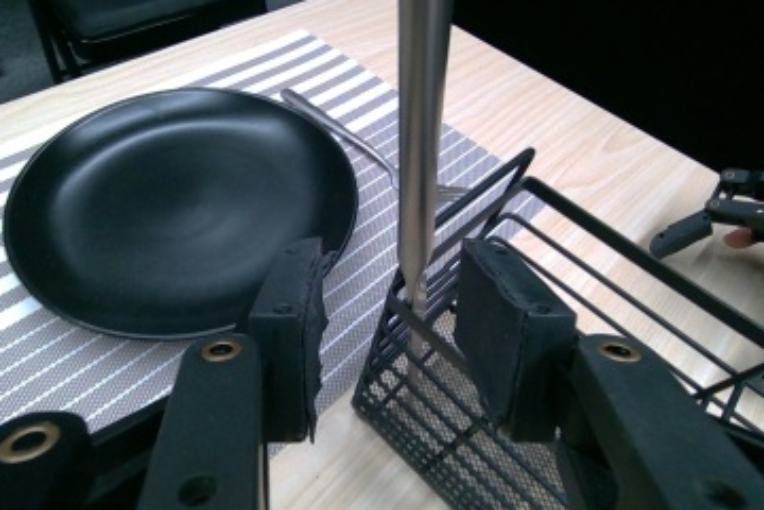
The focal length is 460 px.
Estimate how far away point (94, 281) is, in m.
0.262
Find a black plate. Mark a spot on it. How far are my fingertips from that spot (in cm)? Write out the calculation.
Where the fingertips would meet: pixel (393, 285), depth ~ 11.4 cm
Black plate: pixel (162, 198), depth ~ 30.6 cm
Ahead = object depth - fingertip depth = 30.6 - 11.4 = 19.2 cm
Right of the fingertips ~ -13.7 cm
Down from the fingertips ~ -4.5 cm
Distance = sqrt(ahead**2 + right**2 + down**2) = sqrt(19.2**2 + (-13.7)**2 + (-4.5)**2) = 24.0 cm
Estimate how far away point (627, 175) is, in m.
0.378
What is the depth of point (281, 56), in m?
0.433
